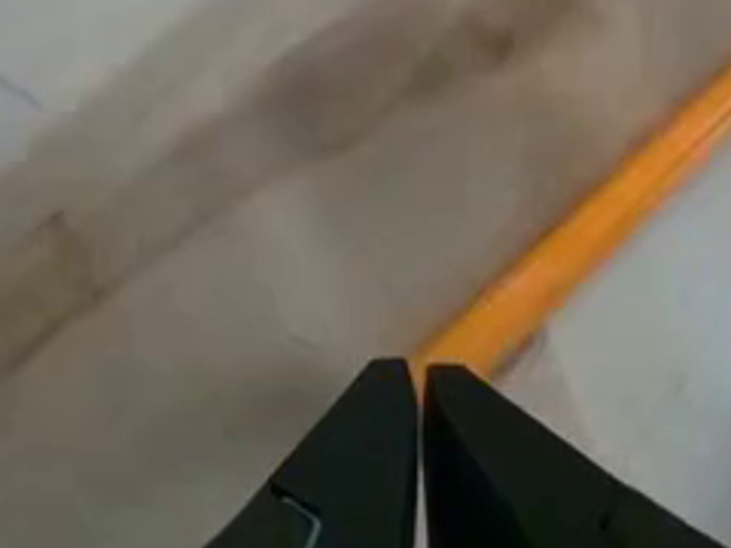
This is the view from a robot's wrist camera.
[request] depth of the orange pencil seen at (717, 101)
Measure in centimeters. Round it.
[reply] 16 cm
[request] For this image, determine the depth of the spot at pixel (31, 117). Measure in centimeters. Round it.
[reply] 9 cm
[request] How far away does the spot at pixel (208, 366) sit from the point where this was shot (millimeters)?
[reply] 111 mm
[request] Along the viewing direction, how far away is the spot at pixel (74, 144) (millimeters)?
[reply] 97 mm
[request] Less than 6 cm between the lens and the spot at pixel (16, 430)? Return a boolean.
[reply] False
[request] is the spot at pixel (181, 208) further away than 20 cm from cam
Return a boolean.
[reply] False
